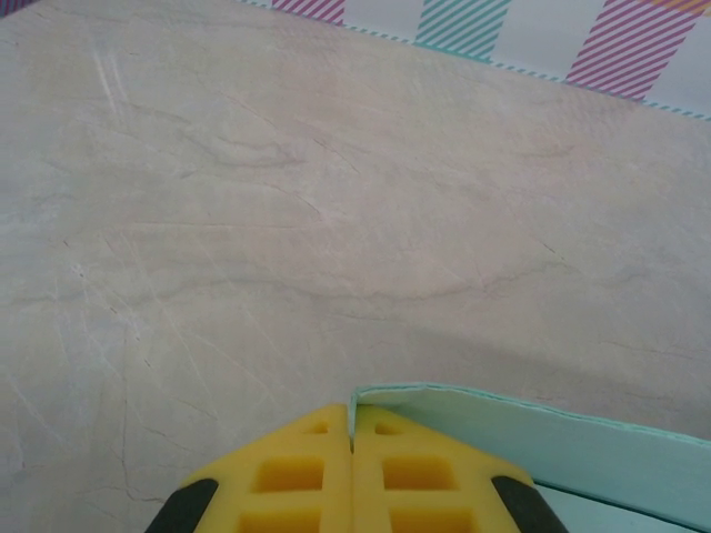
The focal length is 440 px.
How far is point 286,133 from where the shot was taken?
1.142 ft

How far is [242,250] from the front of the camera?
271 mm

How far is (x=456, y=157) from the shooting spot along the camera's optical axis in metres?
0.357

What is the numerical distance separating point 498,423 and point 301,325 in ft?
0.498

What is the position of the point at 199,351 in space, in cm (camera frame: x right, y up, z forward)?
(-7.8, -4.3, 22.6)

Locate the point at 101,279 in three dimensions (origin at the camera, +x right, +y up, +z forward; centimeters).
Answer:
(-14.0, -0.6, 24.6)

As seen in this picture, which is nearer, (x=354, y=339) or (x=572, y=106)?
(x=354, y=339)

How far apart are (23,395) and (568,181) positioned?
38.8 centimetres

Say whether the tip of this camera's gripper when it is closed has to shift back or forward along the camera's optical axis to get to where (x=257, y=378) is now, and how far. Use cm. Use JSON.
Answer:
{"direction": "forward", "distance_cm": 12.9}

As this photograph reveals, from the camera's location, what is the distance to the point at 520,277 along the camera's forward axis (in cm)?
28.5

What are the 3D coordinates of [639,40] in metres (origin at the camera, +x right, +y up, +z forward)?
(0.296, 0.233, 0.441)

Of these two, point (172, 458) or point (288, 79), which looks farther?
point (288, 79)

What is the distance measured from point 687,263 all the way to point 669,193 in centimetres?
8.1

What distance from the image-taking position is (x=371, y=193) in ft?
1.040

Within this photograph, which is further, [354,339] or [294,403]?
[354,339]

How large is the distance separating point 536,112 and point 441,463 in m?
0.424

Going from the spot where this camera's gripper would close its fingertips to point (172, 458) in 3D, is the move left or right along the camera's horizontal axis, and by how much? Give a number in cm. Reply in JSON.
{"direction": "left", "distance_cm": 8.0}

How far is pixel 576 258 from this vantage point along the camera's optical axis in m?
0.302

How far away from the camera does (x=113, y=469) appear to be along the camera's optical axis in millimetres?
188

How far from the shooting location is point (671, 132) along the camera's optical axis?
42.4 centimetres

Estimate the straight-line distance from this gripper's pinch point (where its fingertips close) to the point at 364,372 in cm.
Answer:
13.9

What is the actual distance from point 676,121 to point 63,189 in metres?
0.552

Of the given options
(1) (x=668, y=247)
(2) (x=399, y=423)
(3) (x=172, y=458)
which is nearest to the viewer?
(2) (x=399, y=423)

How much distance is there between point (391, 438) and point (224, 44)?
44.8 centimetres

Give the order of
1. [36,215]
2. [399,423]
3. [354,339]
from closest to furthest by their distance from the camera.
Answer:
[399,423], [354,339], [36,215]

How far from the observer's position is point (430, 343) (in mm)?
246

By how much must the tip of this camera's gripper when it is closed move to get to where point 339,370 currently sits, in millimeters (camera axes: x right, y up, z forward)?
(-6, -19, 137)
